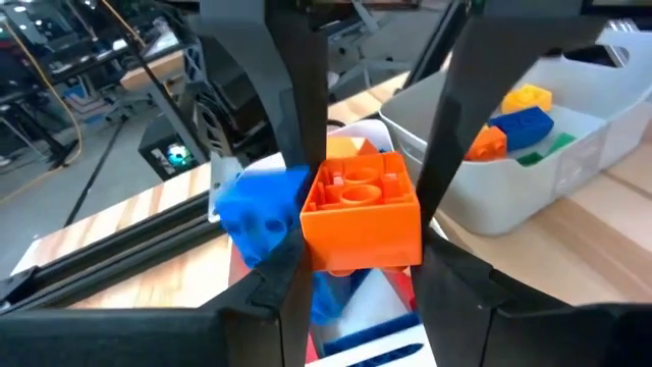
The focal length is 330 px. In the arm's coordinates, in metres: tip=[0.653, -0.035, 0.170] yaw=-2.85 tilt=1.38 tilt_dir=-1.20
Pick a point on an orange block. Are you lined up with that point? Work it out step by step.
Orange block: pixel (363, 208)
Going straight down, the gripper lands at: (359, 244)
Offset right in the picture ~ 0.007 m
Offset up in the picture ~ -0.011 m (measured parallel to the ground, though from here the point appears above the landing spot)
Picture right, in the arm's axes = (cos(yaw), sin(yaw)) = (cos(-2.85), sin(-2.85)) = (-0.958, -0.287)
Picture up, in the arm's axes = (-sin(yaw), cos(yaw)) = (0.287, -0.958)
Move = offset right * picture right + offset up * picture up = 0.007 * (-0.958, -0.287) + (-0.011) * (0.287, -0.958) = (-0.010, 0.009) m
New position = tip + move = (0.653, -0.035) + (-0.010, 0.009) = (0.643, -0.026) m
Length of the move = sqrt((-0.010)**2 + 0.009**2) = 0.013 m
Lined up (within 0.02 m)? 0.013 < 0.02, so yes
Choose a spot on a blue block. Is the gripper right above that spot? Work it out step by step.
Blue block: pixel (259, 208)
Going straight down, the gripper lands at: (359, 244)
Offset right in the picture ~ -0.027 m
Offset up in the picture ~ 0.006 m
Picture right, in the arm's axes = (cos(yaw), sin(yaw)) = (cos(-2.85), sin(-2.85)) = (-0.958, -0.287)
Picture up, in the arm's axes = (-sin(yaw), cos(yaw)) = (0.287, -0.958)
Move = offset right * picture right + offset up * picture up = -0.027 * (-0.958, -0.287) + 0.006 * (0.287, -0.958) = (0.028, 0.002) m
New position = tip + move = (0.653, -0.035) + (0.028, 0.002) = (0.681, -0.033) m
Length of the move = sqrt(0.028**2 + 0.002**2) = 0.028 m
Lined up (within 0.02 m)? 0.028 >= 0.02, so no
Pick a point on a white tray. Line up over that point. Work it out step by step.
White tray: pixel (571, 174)
Going straight down, the gripper lands at: (359, 244)
Offset right in the picture ~ 0.143 m
Offset up in the picture ~ 0.131 m
Picture right, in the arm's axes = (cos(yaw), sin(yaw)) = (cos(-2.85), sin(-2.85)) = (-0.958, -0.287)
Picture up, in the arm's axes = (-sin(yaw), cos(yaw)) = (0.287, -0.958)
Move = offset right * picture right + offset up * picture up = 0.143 * (-0.958, -0.287) + 0.131 * (0.287, -0.958) = (-0.099, -0.167) m
New position = tip + move = (0.653, -0.035) + (-0.099, -0.167) = (0.554, -0.202) m
Length of the move = sqrt((-0.099)**2 + (-0.167)**2) = 0.194 m
Lined up to begin with (within 0.02 m)? 0.194 >= 0.02, so no
